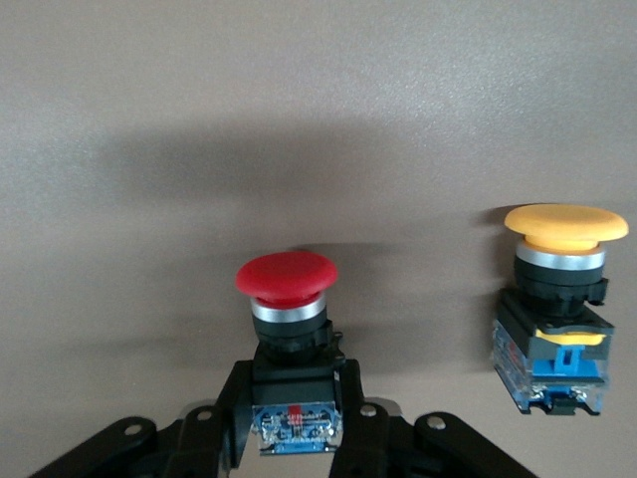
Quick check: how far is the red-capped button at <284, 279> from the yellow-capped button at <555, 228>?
The distance is about 9.7 centimetres.

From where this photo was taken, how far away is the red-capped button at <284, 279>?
13.7 centimetres, roughly.

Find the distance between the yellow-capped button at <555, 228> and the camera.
Approximately 13.4 centimetres.

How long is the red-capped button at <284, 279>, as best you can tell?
I'd say 3.7 centimetres.

